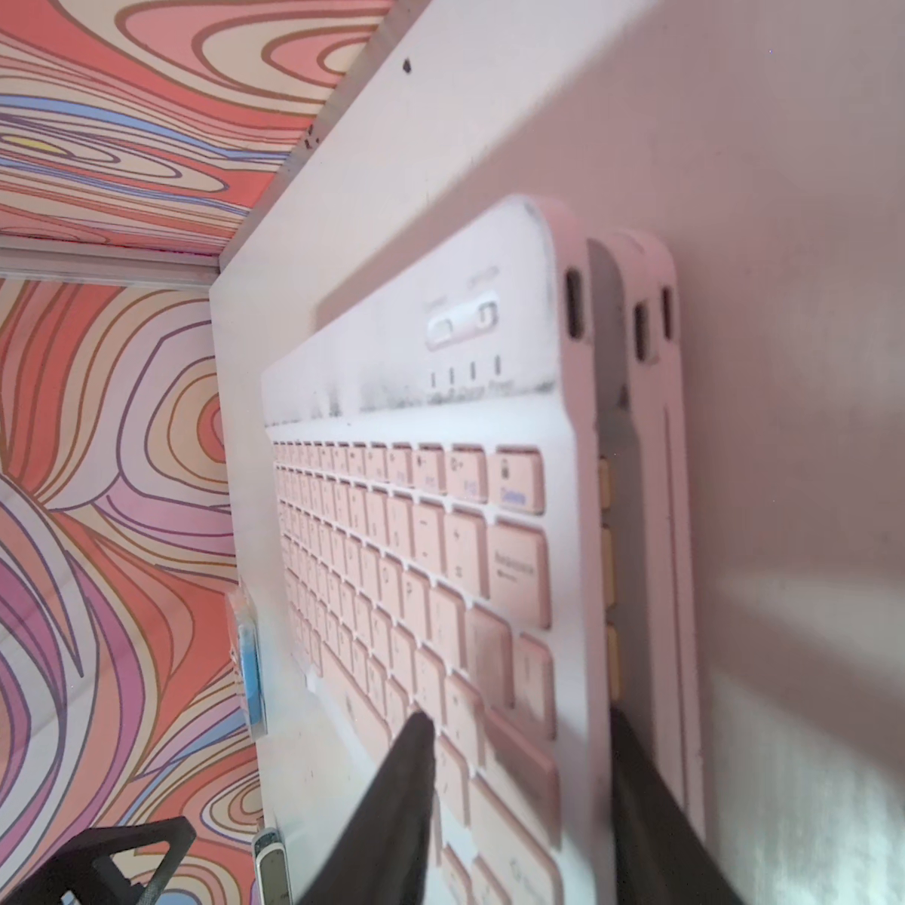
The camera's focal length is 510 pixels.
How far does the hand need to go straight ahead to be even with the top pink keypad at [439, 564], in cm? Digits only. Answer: 2.9
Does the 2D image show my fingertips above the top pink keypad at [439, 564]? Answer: no
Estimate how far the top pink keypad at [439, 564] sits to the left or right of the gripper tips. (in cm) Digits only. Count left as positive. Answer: +1.7
